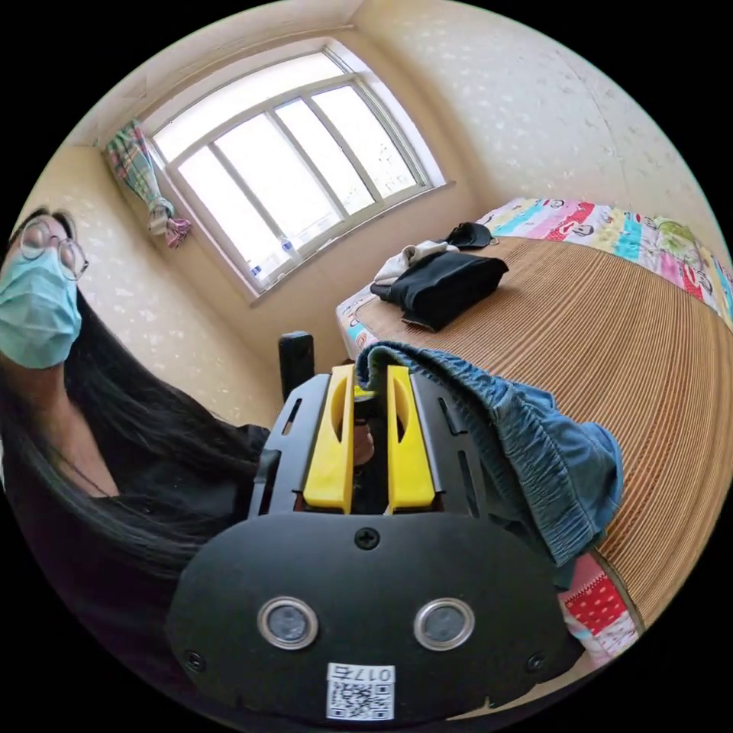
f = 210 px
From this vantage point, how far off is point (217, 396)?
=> 38.0 in.
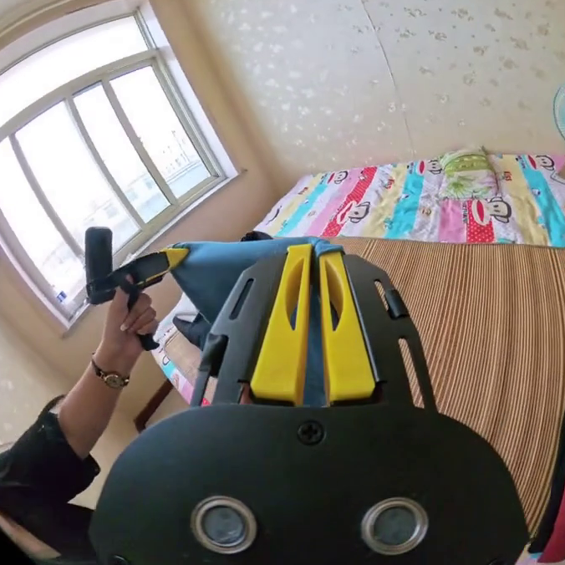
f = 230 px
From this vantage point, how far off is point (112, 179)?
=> 56.3 in.
